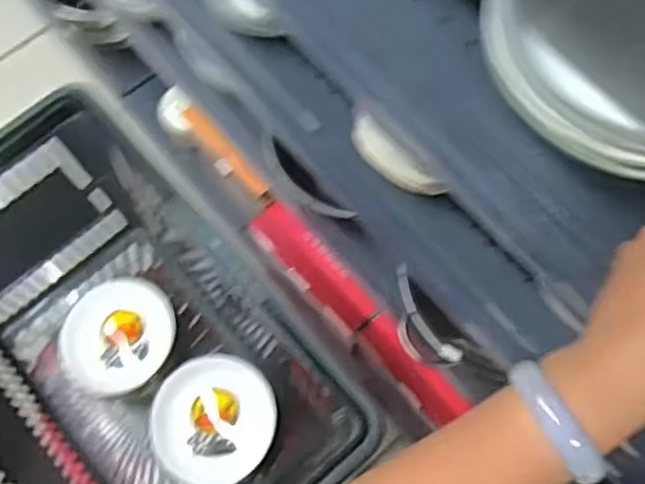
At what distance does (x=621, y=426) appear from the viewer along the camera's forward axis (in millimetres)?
289

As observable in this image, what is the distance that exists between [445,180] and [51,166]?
0.416m

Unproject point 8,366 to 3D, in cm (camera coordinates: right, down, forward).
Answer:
(-37.0, 14.6, 82.5)

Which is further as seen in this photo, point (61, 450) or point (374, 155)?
point (61, 450)

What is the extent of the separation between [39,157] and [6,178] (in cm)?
3.8

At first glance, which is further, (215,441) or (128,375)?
(128,375)

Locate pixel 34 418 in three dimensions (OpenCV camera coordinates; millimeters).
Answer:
(-328, 202, 797)

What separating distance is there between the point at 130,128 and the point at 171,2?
43.8 centimetres

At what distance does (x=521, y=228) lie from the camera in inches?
25.33

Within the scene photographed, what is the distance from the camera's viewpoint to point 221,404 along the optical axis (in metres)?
0.716

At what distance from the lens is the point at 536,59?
0.375 meters

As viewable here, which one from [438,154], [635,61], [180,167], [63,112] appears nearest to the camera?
[635,61]

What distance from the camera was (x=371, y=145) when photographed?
654 mm

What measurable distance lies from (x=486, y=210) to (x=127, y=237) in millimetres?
485

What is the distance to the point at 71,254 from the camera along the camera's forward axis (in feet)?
2.824

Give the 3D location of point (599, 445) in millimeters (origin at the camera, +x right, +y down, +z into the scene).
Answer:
(118, 87, 289)

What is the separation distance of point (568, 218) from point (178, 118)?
2.602ft

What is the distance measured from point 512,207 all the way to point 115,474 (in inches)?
21.29

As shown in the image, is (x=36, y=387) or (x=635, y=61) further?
(x=36, y=387)

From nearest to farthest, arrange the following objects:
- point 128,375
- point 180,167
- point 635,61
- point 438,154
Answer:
point 635,61 < point 438,154 < point 128,375 < point 180,167

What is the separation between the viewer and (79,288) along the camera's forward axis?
2.944ft

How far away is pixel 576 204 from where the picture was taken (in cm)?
61.7

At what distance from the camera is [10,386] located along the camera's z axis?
0.803 m
